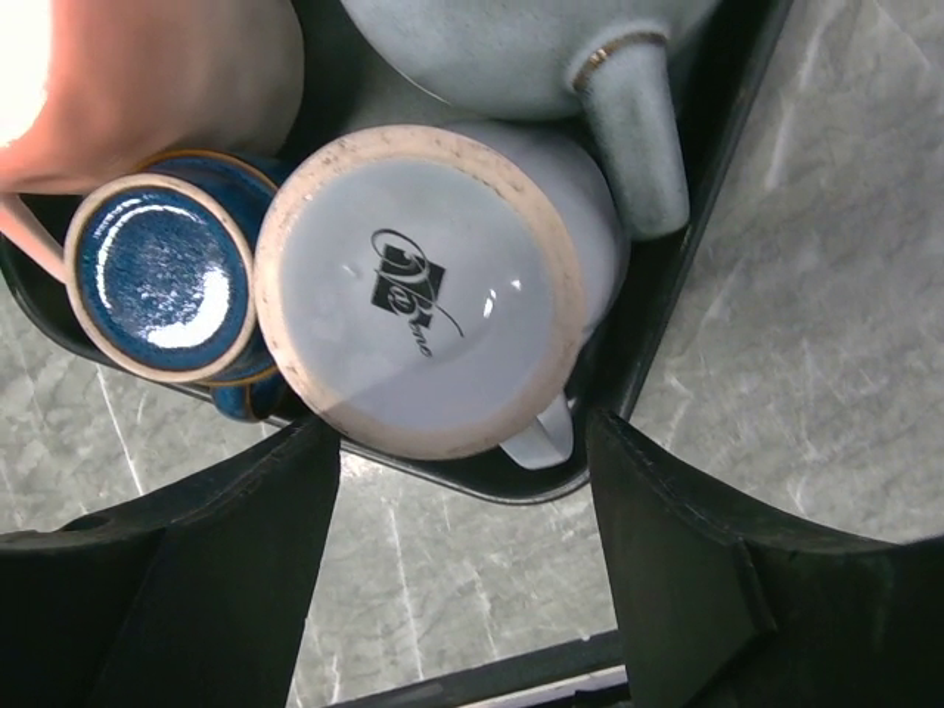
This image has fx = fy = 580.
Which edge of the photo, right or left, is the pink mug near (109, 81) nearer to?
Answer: left
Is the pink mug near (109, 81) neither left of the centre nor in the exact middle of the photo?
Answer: no
